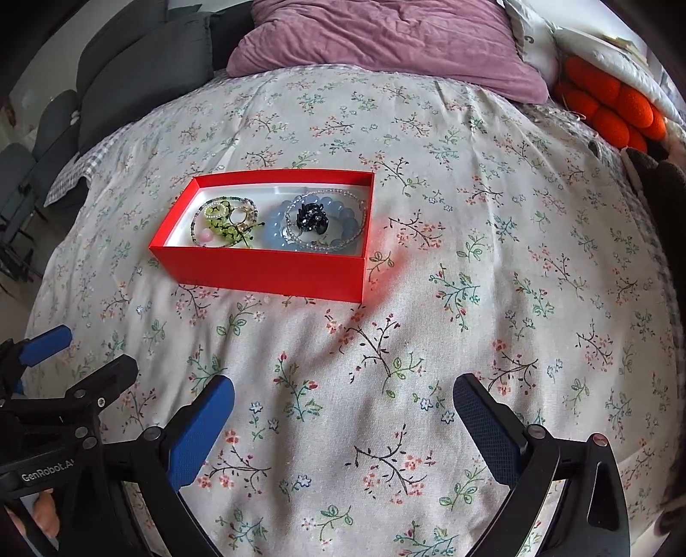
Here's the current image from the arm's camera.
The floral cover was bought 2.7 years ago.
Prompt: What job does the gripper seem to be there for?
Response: Probably picking up or sorting jewellery

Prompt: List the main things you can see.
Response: Open box, bracelets and other jewellery, floral cover, pillows, pink bedding, chairs, gripper jaws

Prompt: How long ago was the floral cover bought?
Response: 2.7 years ago

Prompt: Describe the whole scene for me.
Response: An open red box holding beaded bracelets and other small jewellery sits on a pale cover with a floral print. Pink bedding and pillows lie at the far end, with dark grey furniture to the left. Black gripper arms with blue pads reach in from the bottom of the view.

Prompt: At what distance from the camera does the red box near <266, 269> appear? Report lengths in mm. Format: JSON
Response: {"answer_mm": 180}

